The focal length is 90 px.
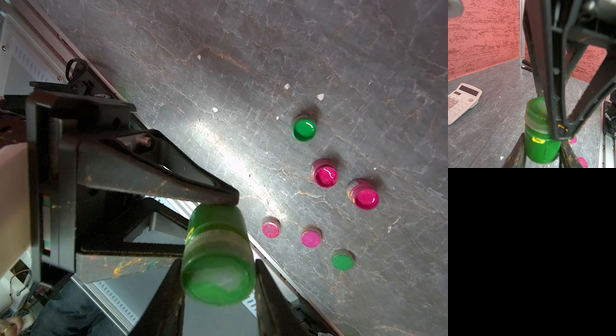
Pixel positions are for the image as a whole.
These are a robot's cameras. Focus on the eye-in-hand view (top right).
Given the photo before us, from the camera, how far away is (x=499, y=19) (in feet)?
2.15

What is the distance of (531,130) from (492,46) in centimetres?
72.1

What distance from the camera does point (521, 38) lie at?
855 mm

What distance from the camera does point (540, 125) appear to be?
0.06 m

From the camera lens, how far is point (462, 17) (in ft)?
1.66

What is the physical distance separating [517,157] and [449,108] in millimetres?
418

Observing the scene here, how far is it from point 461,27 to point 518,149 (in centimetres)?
64.5

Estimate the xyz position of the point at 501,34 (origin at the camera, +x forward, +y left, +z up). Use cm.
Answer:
(70.1, 21.5, 33.5)

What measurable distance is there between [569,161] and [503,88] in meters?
0.48

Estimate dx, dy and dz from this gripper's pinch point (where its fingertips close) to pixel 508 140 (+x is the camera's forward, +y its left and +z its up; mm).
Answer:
(210, 82, -114)

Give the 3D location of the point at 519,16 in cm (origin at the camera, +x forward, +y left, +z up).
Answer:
(77.0, 9.8, 51.1)

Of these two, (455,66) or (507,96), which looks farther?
(455,66)

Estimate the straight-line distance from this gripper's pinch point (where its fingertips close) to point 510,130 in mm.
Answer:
268

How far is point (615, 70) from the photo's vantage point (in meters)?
0.04

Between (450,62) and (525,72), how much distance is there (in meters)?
0.41

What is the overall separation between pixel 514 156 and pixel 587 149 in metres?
0.33

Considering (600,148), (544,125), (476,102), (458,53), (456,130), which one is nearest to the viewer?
(544,125)

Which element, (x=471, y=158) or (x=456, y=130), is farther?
(x=456, y=130)

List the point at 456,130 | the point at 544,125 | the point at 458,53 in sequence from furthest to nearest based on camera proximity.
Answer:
the point at 458,53 → the point at 456,130 → the point at 544,125

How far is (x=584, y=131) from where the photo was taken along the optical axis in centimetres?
33.3

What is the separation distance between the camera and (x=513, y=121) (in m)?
0.36

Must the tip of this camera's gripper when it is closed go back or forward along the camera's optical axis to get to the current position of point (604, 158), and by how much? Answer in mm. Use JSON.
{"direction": "forward", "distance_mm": 172}

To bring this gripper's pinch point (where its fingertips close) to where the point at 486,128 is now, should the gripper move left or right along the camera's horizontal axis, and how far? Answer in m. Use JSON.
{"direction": "left", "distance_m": 0.160}

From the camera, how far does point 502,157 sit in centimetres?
26.8

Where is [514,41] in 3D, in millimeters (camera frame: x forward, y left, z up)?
(821, 141, 339)

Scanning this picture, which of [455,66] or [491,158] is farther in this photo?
[455,66]

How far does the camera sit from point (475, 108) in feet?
1.31
